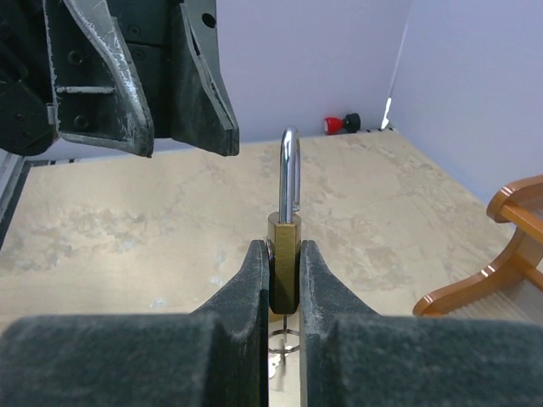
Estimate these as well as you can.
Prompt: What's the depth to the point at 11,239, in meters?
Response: 0.489 m

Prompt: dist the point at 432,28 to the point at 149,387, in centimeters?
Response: 78.7 cm

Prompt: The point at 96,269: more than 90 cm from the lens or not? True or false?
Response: false

